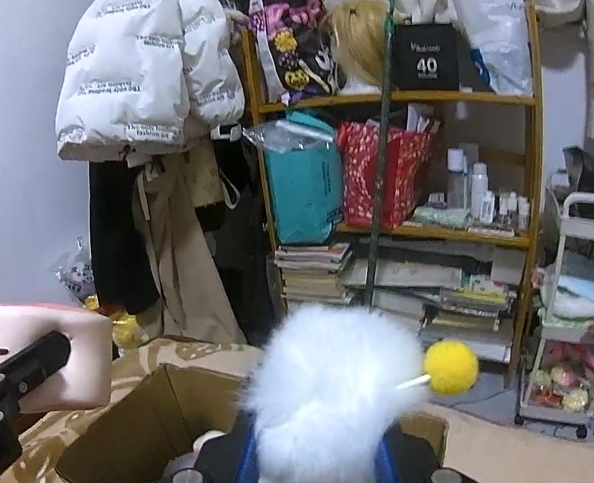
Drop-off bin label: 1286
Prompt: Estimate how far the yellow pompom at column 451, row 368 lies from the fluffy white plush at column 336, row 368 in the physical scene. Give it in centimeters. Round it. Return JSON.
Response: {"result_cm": 3}

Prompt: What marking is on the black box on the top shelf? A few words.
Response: The number 40 in white

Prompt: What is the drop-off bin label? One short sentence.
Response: The drop-off bin label is 1286.

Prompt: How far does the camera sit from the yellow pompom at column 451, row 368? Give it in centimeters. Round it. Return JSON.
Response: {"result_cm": 9}

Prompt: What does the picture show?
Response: A gripper holds a fluffy white item over an open cardboard box, in a cluttered room with a wooden shelf and hanging clothes.

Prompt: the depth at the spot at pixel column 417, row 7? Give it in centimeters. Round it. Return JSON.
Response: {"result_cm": 82}

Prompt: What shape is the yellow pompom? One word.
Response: Round

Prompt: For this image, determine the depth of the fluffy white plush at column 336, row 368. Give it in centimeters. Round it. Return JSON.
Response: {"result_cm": 9}

